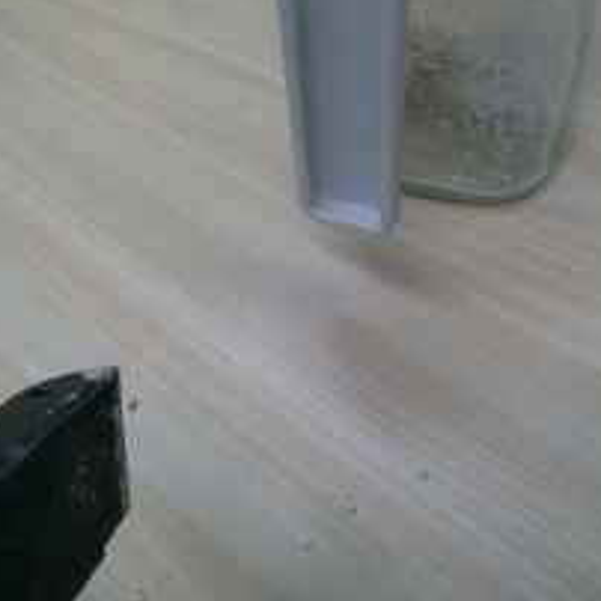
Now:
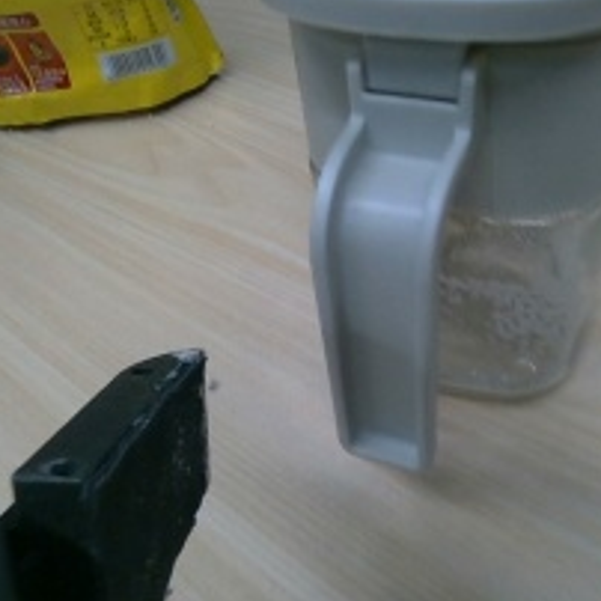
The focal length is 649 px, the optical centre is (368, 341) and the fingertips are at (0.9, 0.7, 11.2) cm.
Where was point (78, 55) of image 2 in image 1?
out of view
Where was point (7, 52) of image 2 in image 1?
out of view
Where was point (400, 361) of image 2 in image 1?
[365, 120]
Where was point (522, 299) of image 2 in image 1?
[501, 65]
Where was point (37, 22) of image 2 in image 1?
out of view
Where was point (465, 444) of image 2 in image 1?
[430, 241]
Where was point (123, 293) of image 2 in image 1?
[86, 98]
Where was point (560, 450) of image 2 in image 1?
[532, 251]
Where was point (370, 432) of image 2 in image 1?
[331, 197]
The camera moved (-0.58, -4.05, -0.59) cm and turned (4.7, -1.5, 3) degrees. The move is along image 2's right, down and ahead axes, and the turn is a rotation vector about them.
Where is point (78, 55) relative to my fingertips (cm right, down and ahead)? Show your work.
In image 1: out of view, so can't triangulate
Estimated depth ≈ 27.5 cm
Right of the camera ≈ -12.4 cm
Down from the camera ≈ -12.3 cm
Offset = (right, down, depth) − fingertips = (-12.4, -12.3, 27.5) − (0.9, 0.7, 11.2) = (-13.3, -13.0, 16.3) cm
Between the fingers? no
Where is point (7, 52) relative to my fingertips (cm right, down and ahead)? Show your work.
In image 1: out of view, so can't triangulate
Estimated depth ≈ 27.2 cm
Right of the camera ≈ -15.3 cm
Down from the camera ≈ -12.3 cm
Offset = (right, down, depth) − fingertips = (-15.3, -12.3, 27.2) − (0.9, 0.7, 11.2) = (-16.2, -13.0, 16.0) cm
Between the fingers? no
